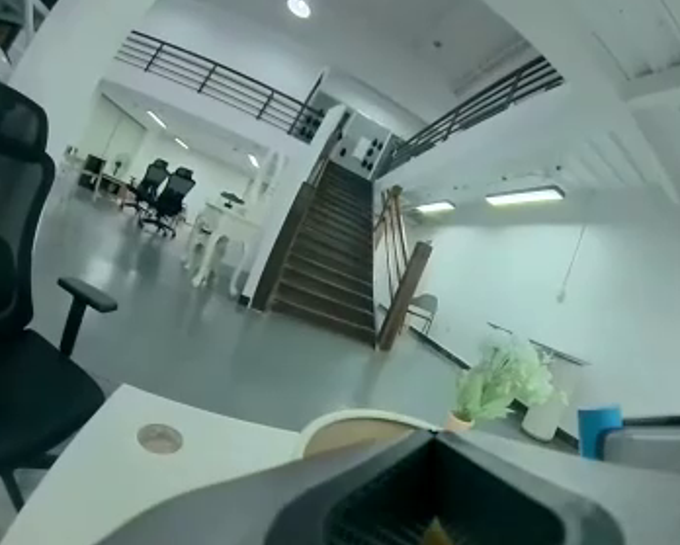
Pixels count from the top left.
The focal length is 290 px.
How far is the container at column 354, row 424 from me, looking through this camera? 0.2 m
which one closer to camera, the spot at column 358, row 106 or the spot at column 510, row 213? the spot at column 510, row 213
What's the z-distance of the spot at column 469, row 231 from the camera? 4.0 m
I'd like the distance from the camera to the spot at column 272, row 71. 5.3 m
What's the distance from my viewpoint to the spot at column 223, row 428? 0.4 m
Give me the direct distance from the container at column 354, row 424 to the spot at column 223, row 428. 0.3 m
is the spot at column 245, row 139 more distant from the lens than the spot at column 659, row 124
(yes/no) yes
